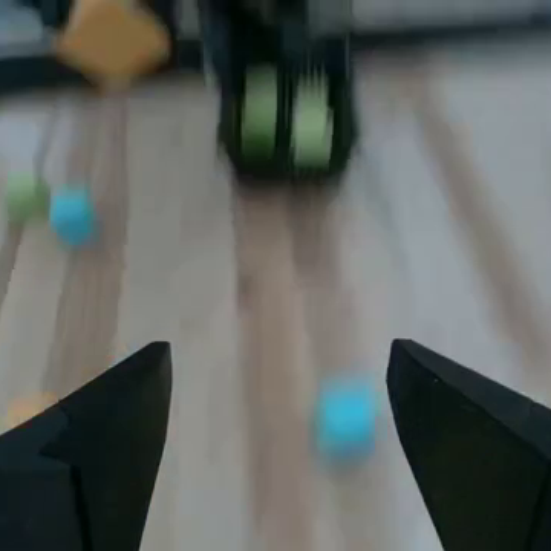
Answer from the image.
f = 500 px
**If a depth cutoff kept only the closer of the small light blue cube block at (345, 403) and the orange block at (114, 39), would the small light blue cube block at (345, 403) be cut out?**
yes

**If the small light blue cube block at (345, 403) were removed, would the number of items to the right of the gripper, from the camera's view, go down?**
yes

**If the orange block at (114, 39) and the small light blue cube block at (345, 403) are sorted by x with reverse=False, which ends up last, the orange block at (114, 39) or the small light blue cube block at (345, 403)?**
the small light blue cube block

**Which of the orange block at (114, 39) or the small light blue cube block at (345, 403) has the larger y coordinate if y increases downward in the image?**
the small light blue cube block

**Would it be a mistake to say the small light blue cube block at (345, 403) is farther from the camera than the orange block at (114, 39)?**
no

